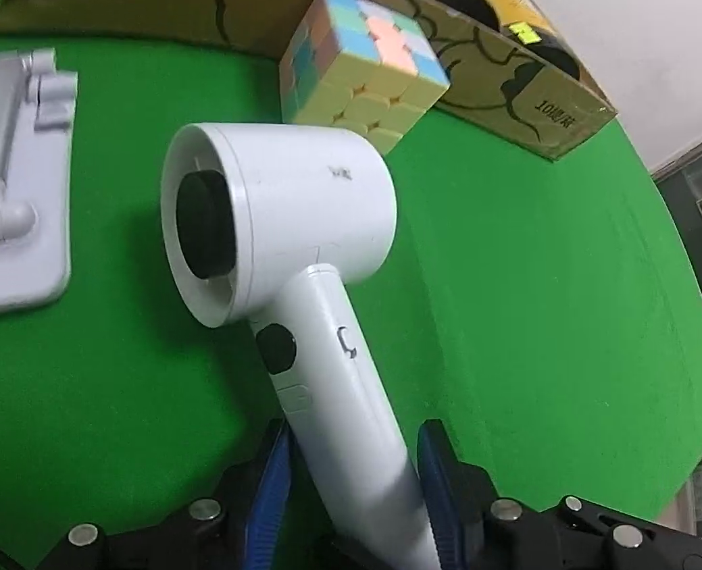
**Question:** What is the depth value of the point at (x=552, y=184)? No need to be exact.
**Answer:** 32 cm

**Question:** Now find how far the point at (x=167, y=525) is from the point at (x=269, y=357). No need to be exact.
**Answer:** 5 cm

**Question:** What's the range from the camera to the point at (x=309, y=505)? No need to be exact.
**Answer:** 12 cm

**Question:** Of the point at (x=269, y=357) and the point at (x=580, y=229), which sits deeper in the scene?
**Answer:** the point at (x=580, y=229)

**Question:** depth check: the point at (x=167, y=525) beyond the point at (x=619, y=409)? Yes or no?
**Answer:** no

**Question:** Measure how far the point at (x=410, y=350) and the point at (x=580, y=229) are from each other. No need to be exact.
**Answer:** 23 cm

